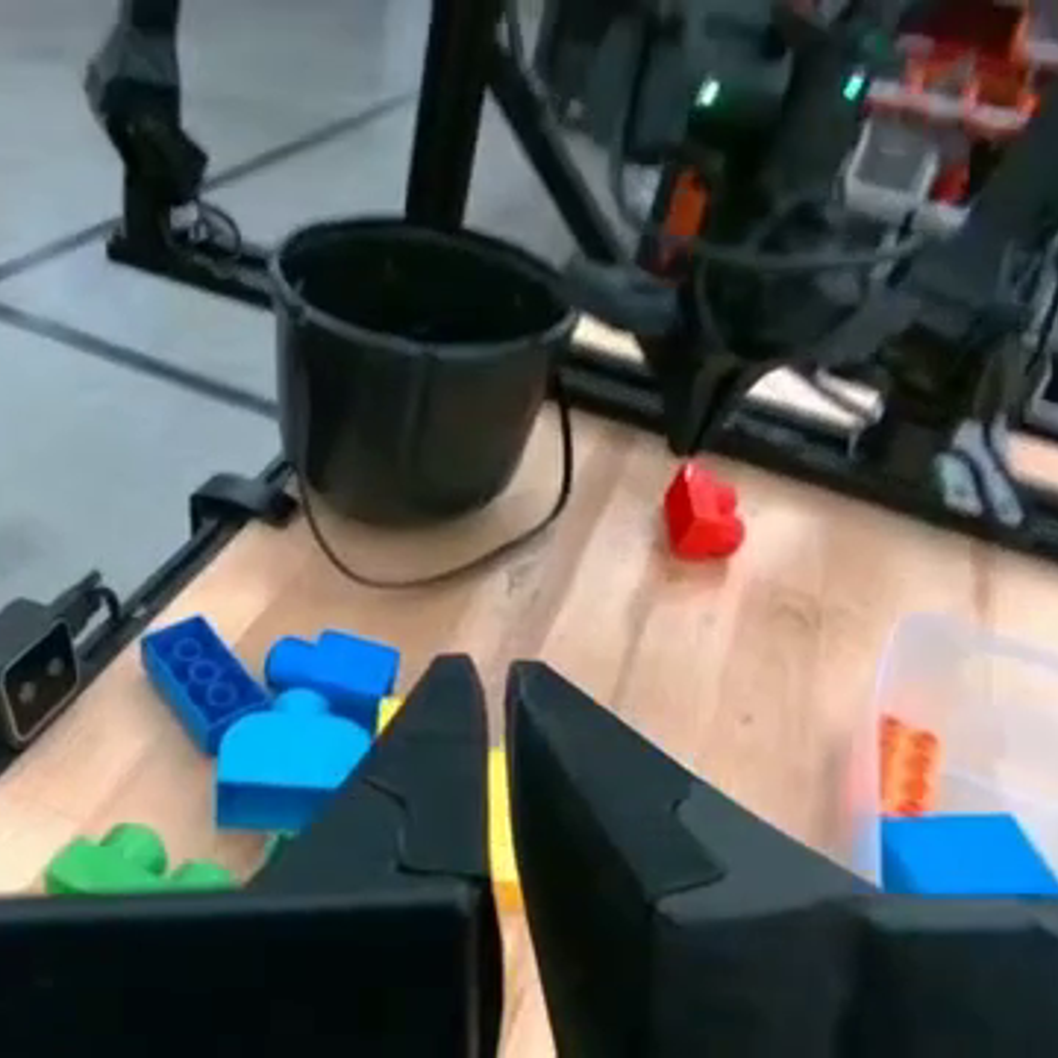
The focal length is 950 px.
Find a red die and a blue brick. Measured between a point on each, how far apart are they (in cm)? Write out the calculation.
Red die: pixel (703, 501), depth ≈ 57.9 cm
Blue brick: pixel (207, 686), depth ≈ 42.3 cm
Offset across the image ≈ 28.4 cm
Depth offset = 57.9 - 42.3 = 15.6 cm
Total distance = √(offset across the image² + depth offset²) = √(28.4² + 15.6²) = 32.4 cm
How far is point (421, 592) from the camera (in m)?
0.522
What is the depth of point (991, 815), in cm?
40.2
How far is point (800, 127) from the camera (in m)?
0.416
